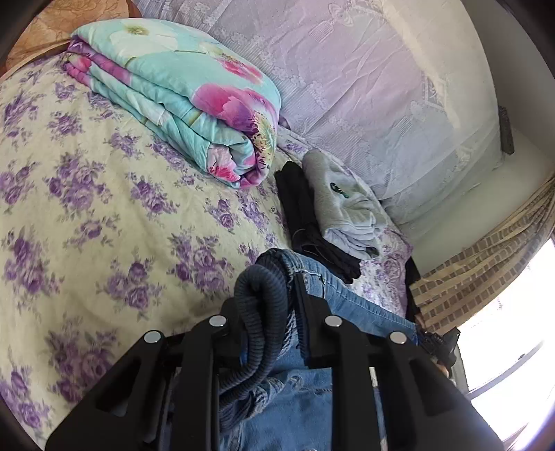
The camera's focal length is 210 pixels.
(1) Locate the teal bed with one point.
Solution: I can't find the teal bed in this picture.
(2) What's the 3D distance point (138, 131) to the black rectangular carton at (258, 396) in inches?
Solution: The camera can't see the black rectangular carton from here.
